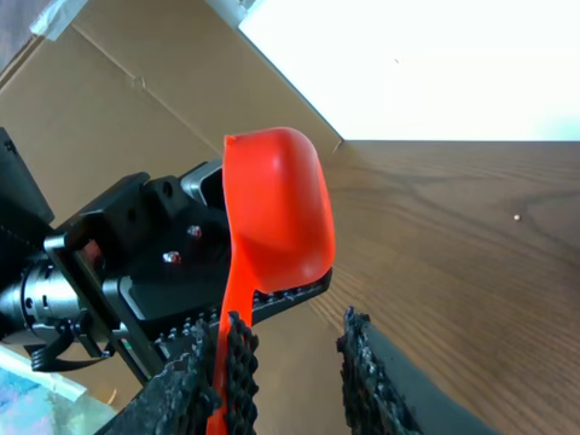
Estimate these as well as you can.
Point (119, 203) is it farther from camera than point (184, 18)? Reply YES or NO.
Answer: NO.
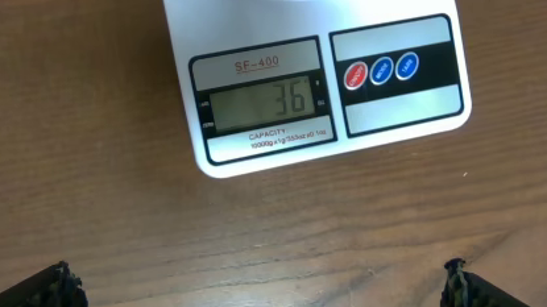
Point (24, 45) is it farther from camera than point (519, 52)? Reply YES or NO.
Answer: NO.
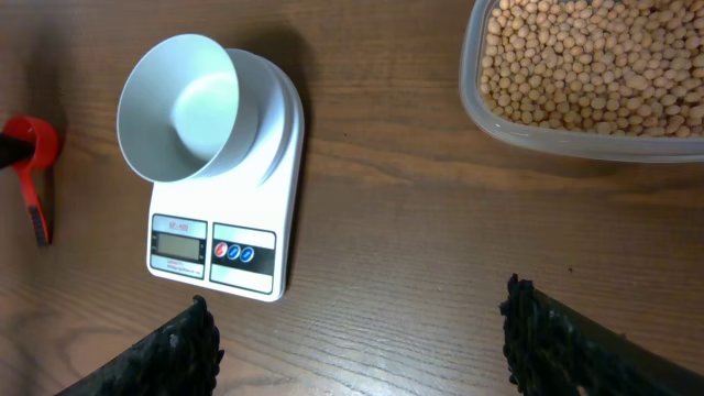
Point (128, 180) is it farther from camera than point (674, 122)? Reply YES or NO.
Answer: YES.
